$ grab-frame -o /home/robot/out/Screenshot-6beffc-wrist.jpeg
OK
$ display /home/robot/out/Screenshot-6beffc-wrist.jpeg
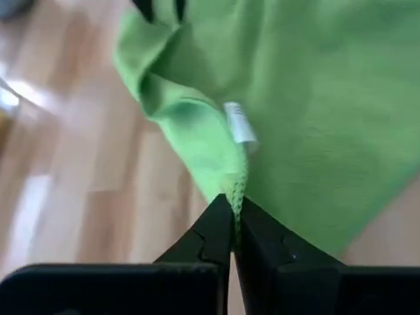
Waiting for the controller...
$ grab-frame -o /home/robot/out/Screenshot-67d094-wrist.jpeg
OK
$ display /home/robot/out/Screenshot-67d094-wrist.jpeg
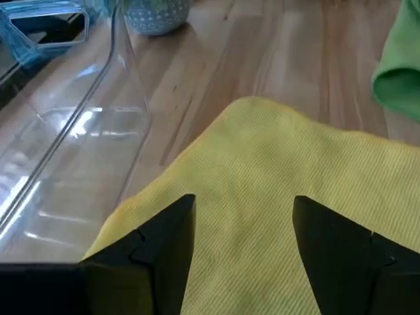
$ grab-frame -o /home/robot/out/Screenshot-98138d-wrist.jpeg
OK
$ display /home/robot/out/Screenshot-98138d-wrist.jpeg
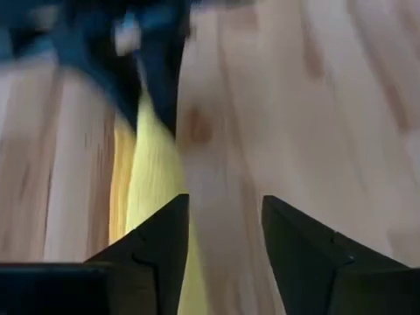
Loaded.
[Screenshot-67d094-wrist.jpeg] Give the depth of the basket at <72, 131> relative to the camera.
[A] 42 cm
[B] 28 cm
B
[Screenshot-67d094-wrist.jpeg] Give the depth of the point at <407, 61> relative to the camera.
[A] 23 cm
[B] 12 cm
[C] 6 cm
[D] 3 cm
A
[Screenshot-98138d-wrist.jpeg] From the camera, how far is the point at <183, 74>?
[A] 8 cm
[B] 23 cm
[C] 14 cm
B
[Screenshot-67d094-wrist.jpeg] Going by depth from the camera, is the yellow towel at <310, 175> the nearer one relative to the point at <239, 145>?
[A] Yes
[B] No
A
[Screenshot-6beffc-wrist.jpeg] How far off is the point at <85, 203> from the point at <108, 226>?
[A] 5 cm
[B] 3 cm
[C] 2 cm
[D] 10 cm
B
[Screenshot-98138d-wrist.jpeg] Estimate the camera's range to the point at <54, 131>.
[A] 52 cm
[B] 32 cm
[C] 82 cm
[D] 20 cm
D
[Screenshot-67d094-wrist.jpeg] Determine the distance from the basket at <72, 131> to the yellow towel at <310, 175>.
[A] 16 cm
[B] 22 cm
B
